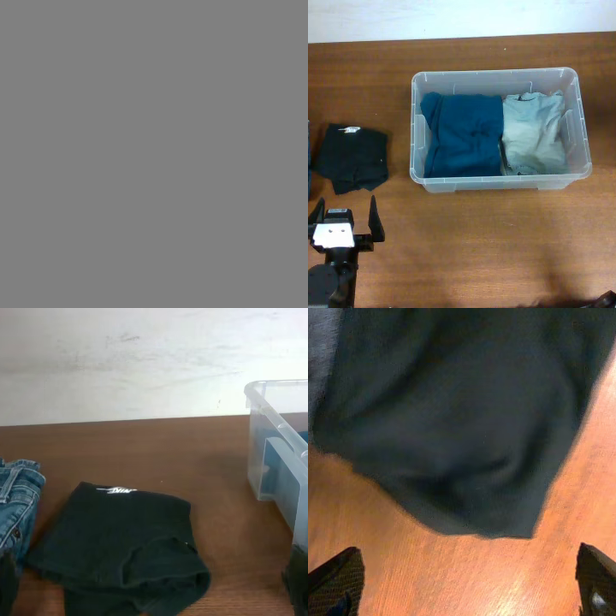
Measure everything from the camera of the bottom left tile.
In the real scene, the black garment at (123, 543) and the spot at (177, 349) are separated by 43 cm, point to point.
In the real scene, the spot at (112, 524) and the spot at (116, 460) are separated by 20 cm, point to point.
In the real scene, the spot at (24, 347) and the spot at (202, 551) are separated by 52 cm, point to point.
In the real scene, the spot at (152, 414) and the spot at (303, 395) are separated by 33 cm, point to point.
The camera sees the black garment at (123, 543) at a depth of 28 cm.
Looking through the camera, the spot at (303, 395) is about 38 cm away.
